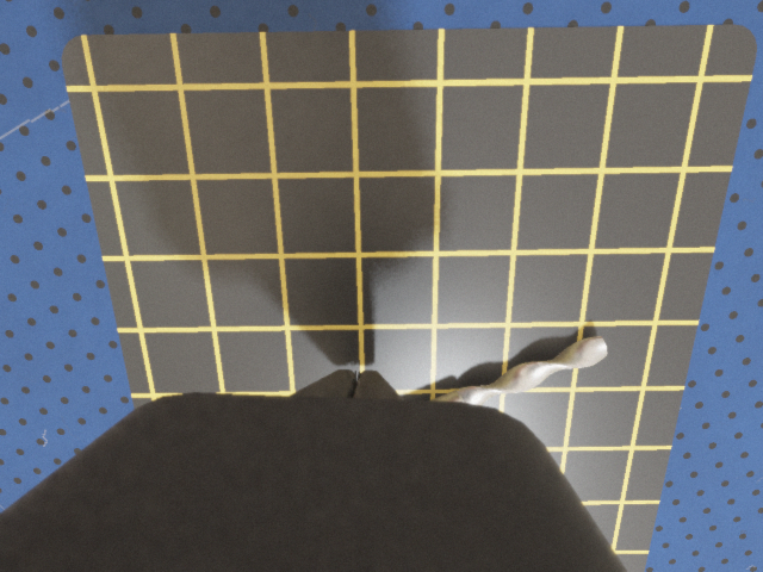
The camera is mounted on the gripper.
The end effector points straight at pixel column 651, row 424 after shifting 4 inches right and 1 inch down.
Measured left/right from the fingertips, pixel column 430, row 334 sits 1 inch right.
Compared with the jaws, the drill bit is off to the right.
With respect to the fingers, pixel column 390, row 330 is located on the right.
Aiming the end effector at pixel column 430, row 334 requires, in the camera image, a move up.
